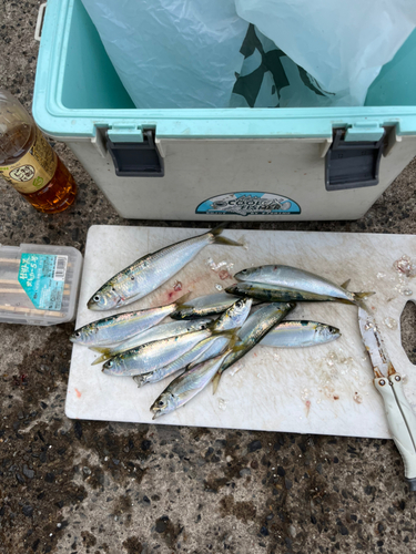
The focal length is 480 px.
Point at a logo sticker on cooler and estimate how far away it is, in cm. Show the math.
Pixel: (249, 204)
Edges: (198, 206), (298, 205)
Size in pixels = √((298 − 198)² + (206 − 205)²) = 100 px
Real size ≈ 12.5 cm
Distance = focal length × real size ÷ size in pixels = 480 × 12.5 ÷ 100 = 60.0 cm
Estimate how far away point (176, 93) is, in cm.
57.2
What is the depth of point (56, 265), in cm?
63.9
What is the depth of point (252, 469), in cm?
62.4
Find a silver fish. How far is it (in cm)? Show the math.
Pixel: (152, 272)
Edges: (88, 307), (222, 229)
Size in pixels = √((222 − 88)² + (307 − 229)²) = 155 px
Real size ≈ 19.9 cm
Distance = focal length × real size ÷ size in pixels = 480 × 19.9 ÷ 155 = 61.6 cm
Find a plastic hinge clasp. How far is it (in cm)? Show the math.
Pixel: (352, 162)
Edges: (325, 181), (383, 142)
Size in pixels = √((383 − 325)² + (181 − 142)²) = 70 px
Real size ≈ 6.9 cm
Distance = focal length × real size ÷ size in pixels = 480 × 6.9 ÷ 70 = 47.3 cm
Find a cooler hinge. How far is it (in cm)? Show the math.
Pixel: (134, 152)
Edges: (107, 131), (163, 175)
Size in pixels = √((163 − 107)² + (175 − 131)²) = 71 px
Real size ≈ 7.0 cm
Distance = focal length × real size ÷ size in pixels = 480 × 7.0 ÷ 71 = 47.3 cm
